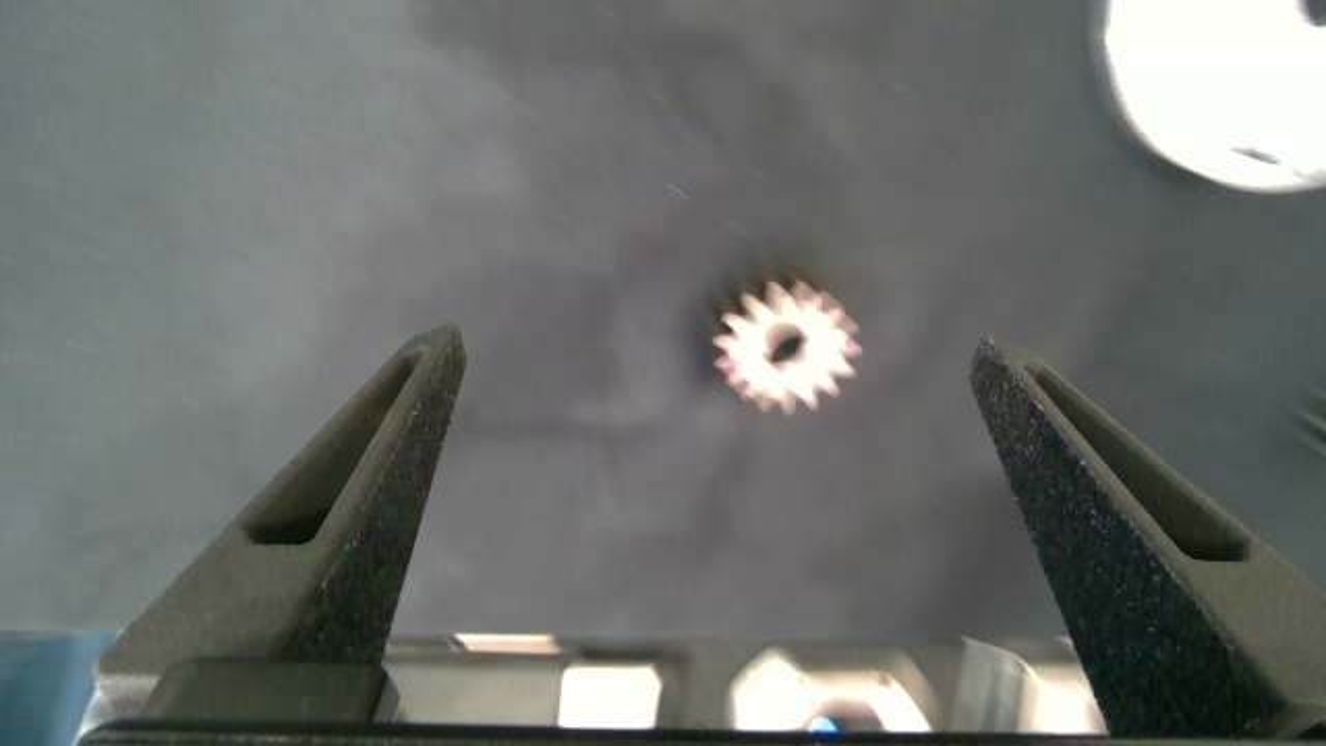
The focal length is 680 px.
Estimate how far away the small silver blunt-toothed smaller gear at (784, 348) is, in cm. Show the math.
Actual size ~ 4.2 cm
Opposite edges: (740, 394), (833, 300)
Apparent size = sqrt((833 - 740)**2 + (394 - 300)**2) = 132 px
Distance = focal length * actual size / apparent size = 680 * 4.2 / 132 = 21.6 cm
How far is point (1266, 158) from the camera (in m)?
0.216
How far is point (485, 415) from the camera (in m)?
0.239
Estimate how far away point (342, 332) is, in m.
0.215
